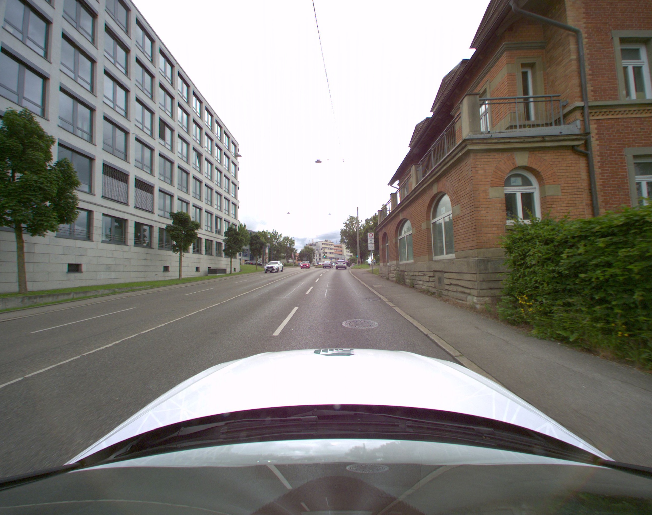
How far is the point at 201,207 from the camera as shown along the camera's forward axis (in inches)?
1178

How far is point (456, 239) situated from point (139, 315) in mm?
9916

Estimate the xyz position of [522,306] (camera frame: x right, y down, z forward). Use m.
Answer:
(3.77, 0.98, 4.79)

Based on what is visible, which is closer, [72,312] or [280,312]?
[280,312]

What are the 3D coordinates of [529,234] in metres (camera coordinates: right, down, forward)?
(3.99, -0.43, 4.88)

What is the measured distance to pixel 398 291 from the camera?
10.6 meters

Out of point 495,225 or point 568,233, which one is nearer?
point 568,233

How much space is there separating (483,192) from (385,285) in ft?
24.9

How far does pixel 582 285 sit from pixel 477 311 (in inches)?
107

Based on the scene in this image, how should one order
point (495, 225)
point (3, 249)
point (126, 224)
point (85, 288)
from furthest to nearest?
point (126, 224) > point (85, 288) > point (3, 249) > point (495, 225)

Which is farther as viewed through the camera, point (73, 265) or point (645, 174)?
point (73, 265)

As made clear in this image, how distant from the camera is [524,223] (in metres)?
5.62

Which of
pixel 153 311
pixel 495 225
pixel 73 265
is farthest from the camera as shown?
pixel 73 265

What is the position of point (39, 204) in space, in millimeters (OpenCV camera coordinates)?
(-12700, -2233, 10652)

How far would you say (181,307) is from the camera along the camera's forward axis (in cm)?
838

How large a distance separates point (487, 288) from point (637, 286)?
3.30m

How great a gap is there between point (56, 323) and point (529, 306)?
38.6 ft

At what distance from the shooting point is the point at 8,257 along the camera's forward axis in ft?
39.3

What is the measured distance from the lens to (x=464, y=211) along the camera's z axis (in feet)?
22.9

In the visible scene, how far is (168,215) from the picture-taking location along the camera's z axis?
21.3m

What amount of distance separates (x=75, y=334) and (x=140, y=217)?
60.8 ft

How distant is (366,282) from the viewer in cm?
1564

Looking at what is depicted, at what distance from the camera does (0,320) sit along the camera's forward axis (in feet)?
24.7
